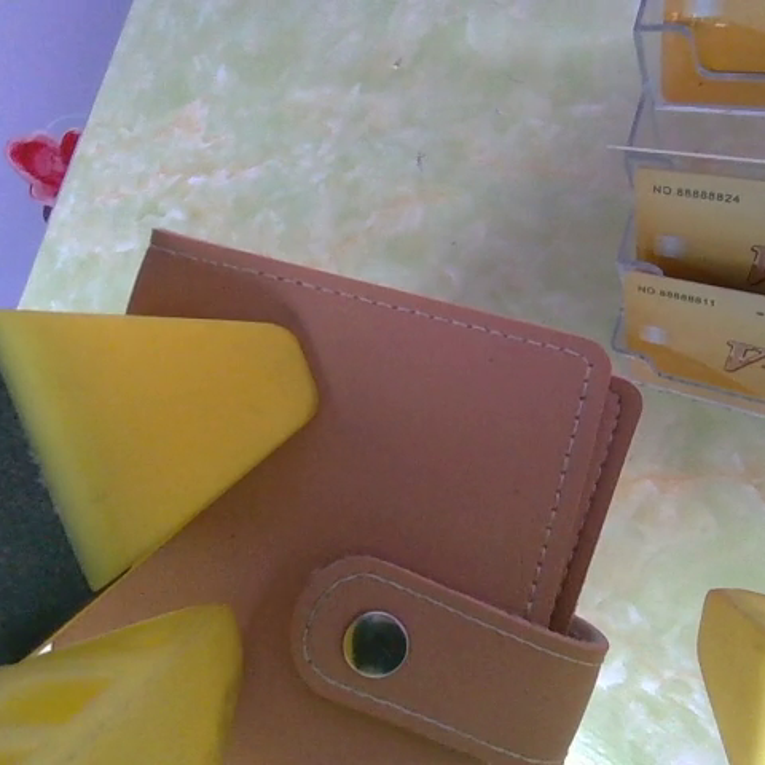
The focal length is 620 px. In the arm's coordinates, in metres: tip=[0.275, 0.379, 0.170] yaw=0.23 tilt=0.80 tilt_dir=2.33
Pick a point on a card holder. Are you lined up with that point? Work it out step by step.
Card holder: pixel (407, 462)
Spot straight below the gripper: (468, 626)
Offset right in the picture ~ -0.006 m
Offset up in the picture ~ 0.025 m
Picture right, in the arm's axes = (cos(yaw), sin(yaw)) = (cos(0.23), sin(0.23)) = (0.974, 0.228)
Picture up, in the arm's axes = (-sin(yaw), cos(yaw)) = (-0.228, 0.974)
Move = offset right * picture right + offset up * picture up = -0.006 * (0.974, 0.228) + 0.025 * (-0.228, 0.974) = (-0.012, 0.023) m
New position = tip + move = (0.275, 0.379) + (-0.012, 0.023) = (0.263, 0.402) m
Length of the move = sqrt((-0.012)**2 + 0.023**2) = 0.026 m
Lined up (within 0.02 m)? 0.026 >= 0.02, so no
